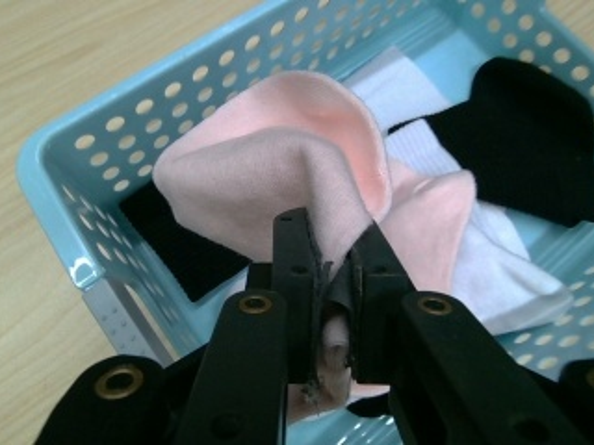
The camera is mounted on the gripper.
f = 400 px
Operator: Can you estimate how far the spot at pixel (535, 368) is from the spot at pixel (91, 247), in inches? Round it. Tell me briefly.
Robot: Going straight from the spot at pixel (91, 247) to the spot at pixel (535, 368) covers 8 inches.
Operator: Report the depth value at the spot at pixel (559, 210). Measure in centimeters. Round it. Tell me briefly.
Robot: The spot at pixel (559, 210) is at a depth of 24 centimeters.
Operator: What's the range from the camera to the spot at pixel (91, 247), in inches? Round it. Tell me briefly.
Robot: The spot at pixel (91, 247) appears at a camera distance of 6 inches.
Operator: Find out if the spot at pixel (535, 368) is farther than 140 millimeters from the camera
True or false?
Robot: true
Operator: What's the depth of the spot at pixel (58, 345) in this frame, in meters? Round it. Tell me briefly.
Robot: The spot at pixel (58, 345) has a depth from the camera of 0.21 meters.
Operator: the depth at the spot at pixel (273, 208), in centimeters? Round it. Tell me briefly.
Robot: The z-distance from the camera to the spot at pixel (273, 208) is 13 centimeters.
